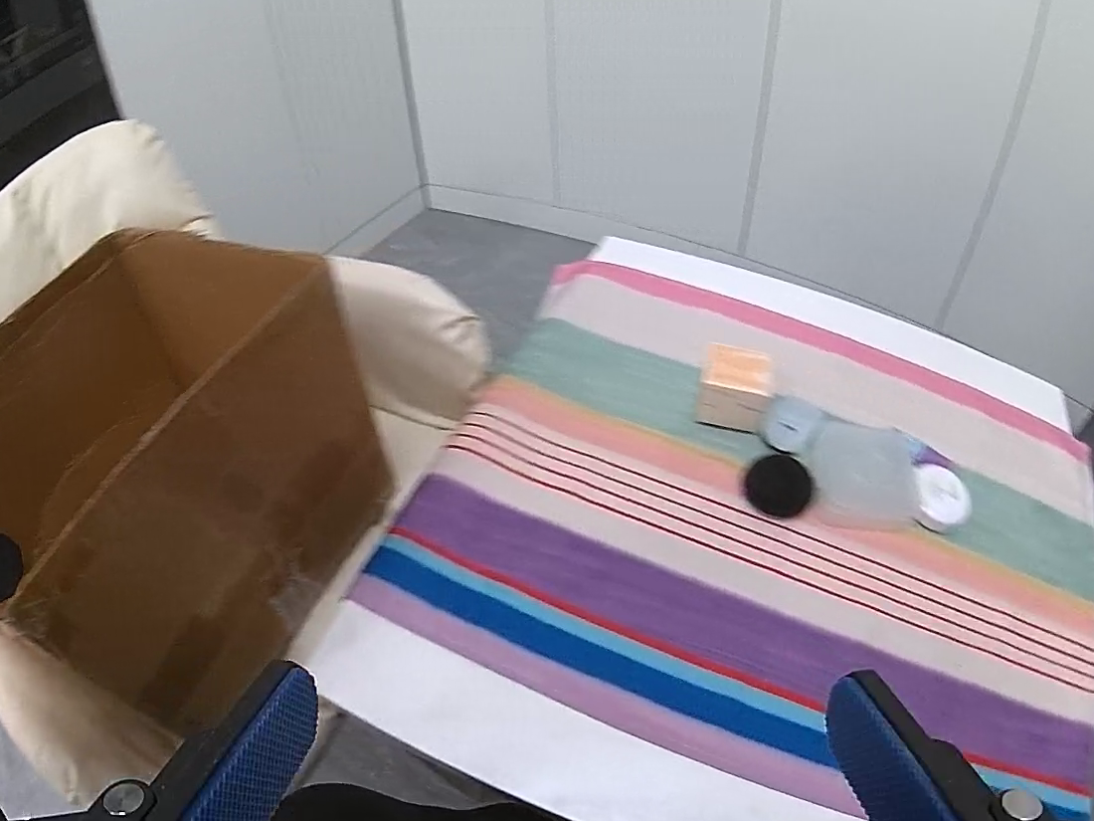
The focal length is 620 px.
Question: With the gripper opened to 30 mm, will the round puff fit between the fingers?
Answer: no

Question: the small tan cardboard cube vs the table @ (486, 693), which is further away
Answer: small tan cardboard cube

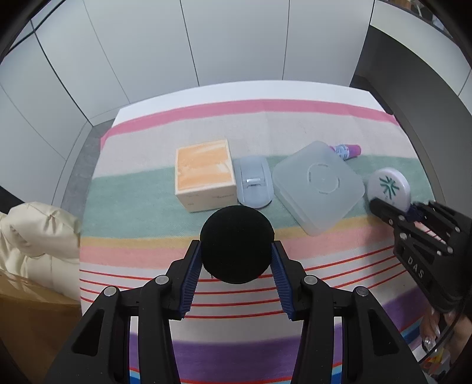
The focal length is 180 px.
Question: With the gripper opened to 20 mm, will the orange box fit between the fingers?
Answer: no

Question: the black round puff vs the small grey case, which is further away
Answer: small grey case

